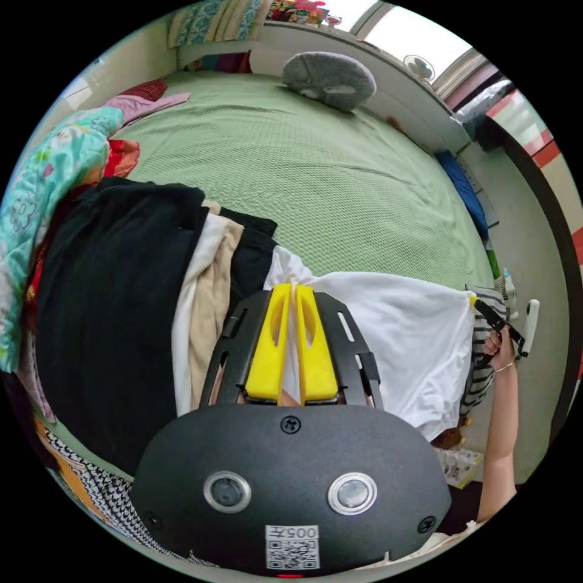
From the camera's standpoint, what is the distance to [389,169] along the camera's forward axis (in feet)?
1.327

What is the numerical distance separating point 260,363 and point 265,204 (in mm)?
233

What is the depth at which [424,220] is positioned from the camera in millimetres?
370

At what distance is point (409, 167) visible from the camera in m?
0.487

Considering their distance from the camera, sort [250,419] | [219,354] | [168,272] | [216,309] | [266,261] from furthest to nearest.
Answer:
[266,261], [216,309], [168,272], [219,354], [250,419]

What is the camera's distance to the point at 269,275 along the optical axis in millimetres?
184

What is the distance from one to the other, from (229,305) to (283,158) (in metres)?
0.305

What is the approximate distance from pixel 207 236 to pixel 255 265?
2.43 inches

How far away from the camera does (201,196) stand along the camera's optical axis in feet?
0.379

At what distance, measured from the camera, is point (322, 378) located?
67mm

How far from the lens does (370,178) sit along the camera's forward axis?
0.340 meters

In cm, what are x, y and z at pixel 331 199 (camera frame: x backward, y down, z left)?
(-27.4, -17.3, -6.8)

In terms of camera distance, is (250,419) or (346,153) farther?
(346,153)

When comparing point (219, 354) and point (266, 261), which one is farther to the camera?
point (266, 261)

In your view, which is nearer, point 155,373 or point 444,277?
point 155,373

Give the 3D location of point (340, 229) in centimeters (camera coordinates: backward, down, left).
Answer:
(-26.2, -10.9, -7.7)

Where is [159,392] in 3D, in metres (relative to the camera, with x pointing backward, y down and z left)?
(-0.075, 0.061, 0.084)

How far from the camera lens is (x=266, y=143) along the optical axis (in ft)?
0.893

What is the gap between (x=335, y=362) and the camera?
73mm

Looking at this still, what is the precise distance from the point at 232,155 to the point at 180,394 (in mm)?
365

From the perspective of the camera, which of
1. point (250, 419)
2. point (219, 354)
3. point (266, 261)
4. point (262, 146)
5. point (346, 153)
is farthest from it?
point (346, 153)

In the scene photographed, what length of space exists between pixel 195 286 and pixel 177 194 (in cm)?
8.1

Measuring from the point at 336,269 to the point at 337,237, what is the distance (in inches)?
2.24
